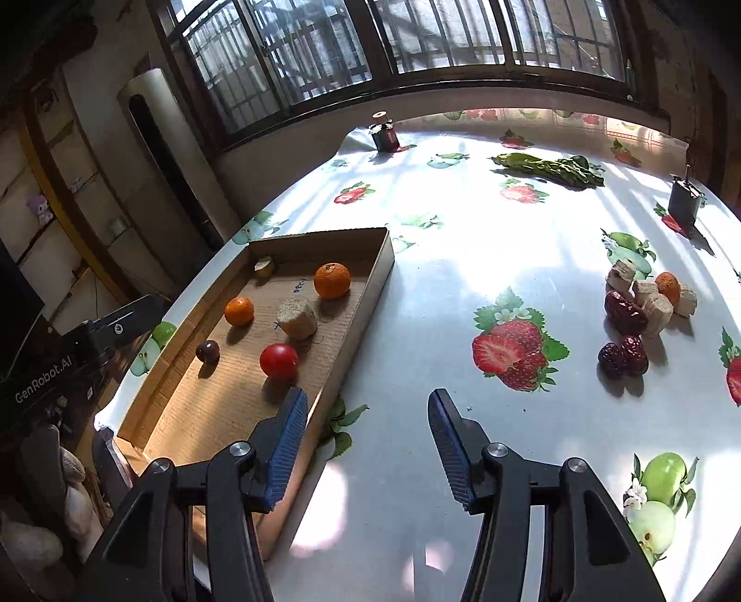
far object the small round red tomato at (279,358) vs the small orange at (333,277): small orange
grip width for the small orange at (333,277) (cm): 3.4
